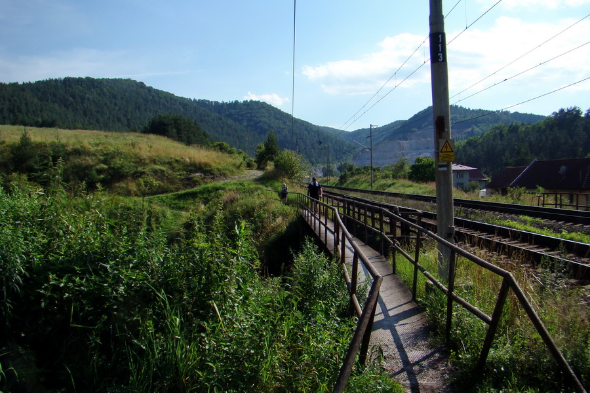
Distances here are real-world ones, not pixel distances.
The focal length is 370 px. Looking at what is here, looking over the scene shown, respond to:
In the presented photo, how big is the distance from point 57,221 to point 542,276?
6650 millimetres

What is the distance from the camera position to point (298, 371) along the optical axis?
124 inches

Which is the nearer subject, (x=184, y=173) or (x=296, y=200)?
(x=296, y=200)

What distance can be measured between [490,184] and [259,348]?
66.2m

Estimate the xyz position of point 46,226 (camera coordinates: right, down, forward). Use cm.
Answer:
(-339, 42, 510)

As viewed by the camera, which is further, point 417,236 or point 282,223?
point 282,223

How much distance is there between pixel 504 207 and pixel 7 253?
19.0 meters

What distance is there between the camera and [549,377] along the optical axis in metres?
2.95

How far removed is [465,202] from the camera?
841 inches

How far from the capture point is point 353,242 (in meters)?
4.24

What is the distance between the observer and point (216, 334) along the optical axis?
3.65m

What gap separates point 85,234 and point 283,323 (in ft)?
9.35

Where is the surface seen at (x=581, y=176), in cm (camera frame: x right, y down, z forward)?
(3074, -214, 4006)

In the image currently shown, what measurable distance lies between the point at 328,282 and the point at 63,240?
3477 mm

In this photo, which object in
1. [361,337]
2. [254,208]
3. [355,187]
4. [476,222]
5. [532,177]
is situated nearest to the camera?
[361,337]

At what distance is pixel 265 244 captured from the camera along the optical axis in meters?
15.6

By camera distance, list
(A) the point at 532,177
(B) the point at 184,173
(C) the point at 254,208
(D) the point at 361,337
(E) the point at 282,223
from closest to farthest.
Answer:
(D) the point at 361,337
(E) the point at 282,223
(C) the point at 254,208
(B) the point at 184,173
(A) the point at 532,177

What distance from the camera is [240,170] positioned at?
1511 inches

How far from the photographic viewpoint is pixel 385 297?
5449 millimetres

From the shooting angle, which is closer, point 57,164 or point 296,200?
point 57,164

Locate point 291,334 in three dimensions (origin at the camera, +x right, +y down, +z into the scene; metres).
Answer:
(-0.04, 1.36, 3.68)

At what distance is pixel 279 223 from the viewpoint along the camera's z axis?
1766 centimetres

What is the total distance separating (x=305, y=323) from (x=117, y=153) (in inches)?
1481
